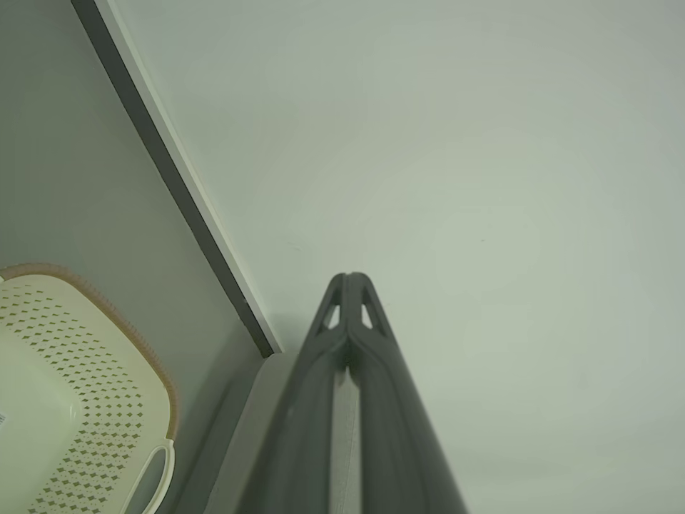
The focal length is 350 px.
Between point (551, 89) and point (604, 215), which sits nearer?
point (551, 89)

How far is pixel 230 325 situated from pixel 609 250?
0.82 metres

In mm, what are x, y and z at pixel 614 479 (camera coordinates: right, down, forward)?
(789, 643, 907)

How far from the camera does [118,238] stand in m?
0.57

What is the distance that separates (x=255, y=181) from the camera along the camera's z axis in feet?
2.13

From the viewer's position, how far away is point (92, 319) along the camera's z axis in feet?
1.20

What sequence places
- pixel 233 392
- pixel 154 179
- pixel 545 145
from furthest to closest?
pixel 233 392, pixel 154 179, pixel 545 145

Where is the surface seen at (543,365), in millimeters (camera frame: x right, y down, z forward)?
(488, 263, 801)

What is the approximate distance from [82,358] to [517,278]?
2.415ft

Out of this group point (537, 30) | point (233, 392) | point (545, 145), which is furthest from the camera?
point (233, 392)

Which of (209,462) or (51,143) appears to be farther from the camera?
(209,462)

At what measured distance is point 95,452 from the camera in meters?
0.44

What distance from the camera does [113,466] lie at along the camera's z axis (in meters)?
0.43

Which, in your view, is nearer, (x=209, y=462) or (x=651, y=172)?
(x=651, y=172)

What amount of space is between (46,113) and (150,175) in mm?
191

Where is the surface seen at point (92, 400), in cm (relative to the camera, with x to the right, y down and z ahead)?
(-33.5, 19.2, 44.3)

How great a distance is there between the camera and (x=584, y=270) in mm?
658

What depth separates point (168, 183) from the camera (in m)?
0.67

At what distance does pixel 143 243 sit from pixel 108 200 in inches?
3.61

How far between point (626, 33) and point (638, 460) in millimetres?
1047

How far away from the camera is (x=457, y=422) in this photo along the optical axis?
95.5 cm

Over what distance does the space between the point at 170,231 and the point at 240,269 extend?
0.16 metres

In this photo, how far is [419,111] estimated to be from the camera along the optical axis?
55.4 centimetres
